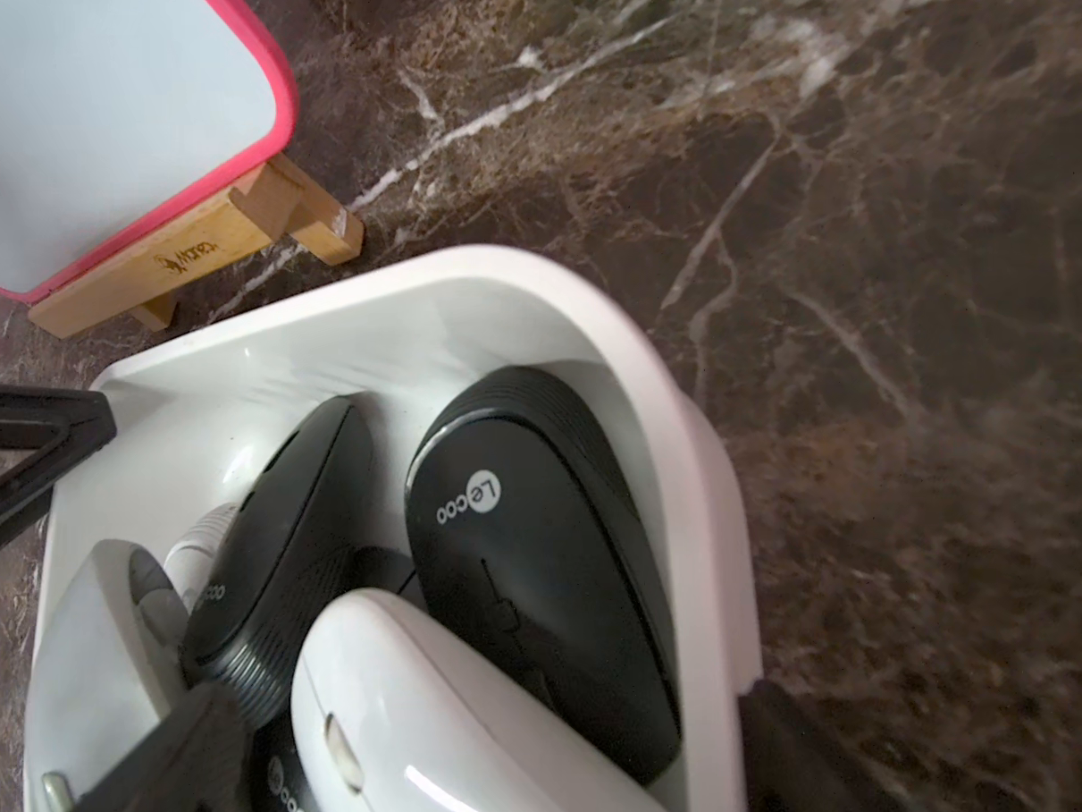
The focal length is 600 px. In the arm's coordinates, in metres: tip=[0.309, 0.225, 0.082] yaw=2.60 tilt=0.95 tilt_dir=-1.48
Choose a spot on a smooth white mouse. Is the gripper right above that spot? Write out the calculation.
Smooth white mouse: pixel (478, 809)
Where the gripper would land: (603, 678)
Error right in the picture ≈ -0.013 m
Error up in the picture ≈ -0.019 m
Picture right, in the arm's axes = (cos(yaw), sin(yaw)) = (cos(2.60), sin(2.60)) = (-0.857, 0.516)
Picture up, in the arm's axes = (-sin(yaw), cos(yaw)) = (-0.516, -0.857)
Move = error right * picture right + error up * picture up = -0.013 * (-0.857, 0.516) + (-0.019) * (-0.516, -0.857) = (0.021, 0.010) m
Goal = tip + move = (0.309, 0.225) + (0.021, 0.010) = (0.330, 0.235) m
Length of the move = sqrt(0.021^2 + 0.010^2) = 0.023 m
Lined up (within 0.02 m)? 0.023 >= 0.02, so no
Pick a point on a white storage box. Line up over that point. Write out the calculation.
White storage box: pixel (395, 336)
Where the gripper would land: (603, 678)
Error right in the picture ≈ -0.042 m
Error up in the picture ≈ 0.072 m
Picture right, in the arm's axes = (cos(yaw), sin(yaw)) = (cos(2.60), sin(2.60)) = (-0.857, 0.516)
Picture up, in the arm's axes = (-sin(yaw), cos(yaw)) = (-0.516, -0.857)
Move = error right * picture right + error up * picture up = -0.042 * (-0.857, 0.516) + 0.072 * (-0.516, -0.857) = (-0.001, -0.083) m
Goal = tip + move = (0.309, 0.225) + (-0.001, -0.083) = (0.308, 0.142) m
Length of the move = sqrt((-0.001)^2 + (-0.083)^2) = 0.083 m
Lined up to begin with (within 0.02 m)? 0.083 >= 0.02, so no
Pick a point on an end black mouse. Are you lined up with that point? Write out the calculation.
End black mouse: pixel (281, 563)
Where the gripper would land: (603, 678)
Error right in the picture ≈ -0.082 m
Error up in the picture ≈ 0.020 m
Picture right, in the arm's axes = (cos(yaw), sin(yaw)) = (cos(2.60), sin(2.60)) = (-0.857, 0.516)
Picture up, in the arm's axes = (-sin(yaw), cos(yaw)) = (-0.516, -0.857)
Move = error right * picture right + error up * picture up = -0.082 * (-0.857, 0.516) + 0.020 * (-0.516, -0.857) = (0.060, -0.059) m
Goal = tip + move = (0.309, 0.225) + (0.060, -0.059) = (0.369, 0.166) m
Length of the move = sqrt(0.060^2 + (-0.059)^2) = 0.084 m
Lined up (within 0.02 m)? 0.084 >= 0.02, so no
